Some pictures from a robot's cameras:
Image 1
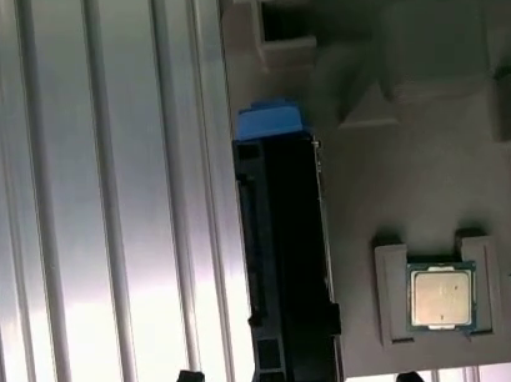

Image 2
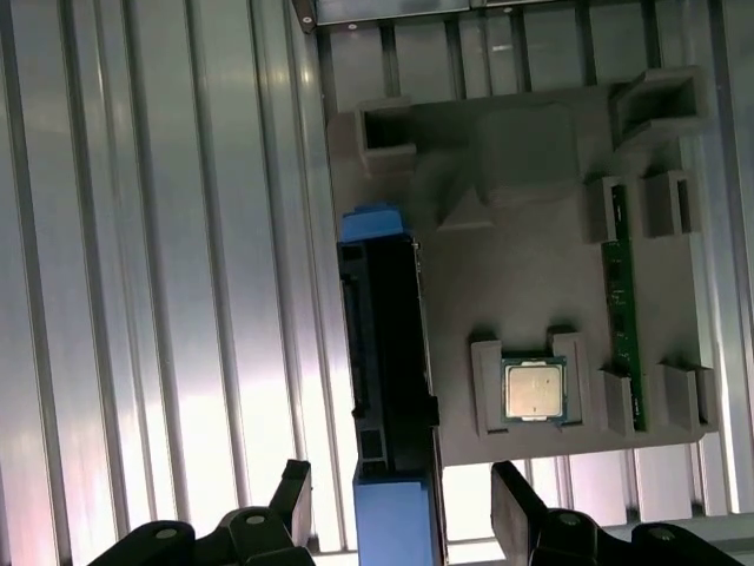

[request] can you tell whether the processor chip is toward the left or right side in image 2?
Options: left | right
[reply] right
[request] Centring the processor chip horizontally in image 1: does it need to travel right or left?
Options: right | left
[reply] left
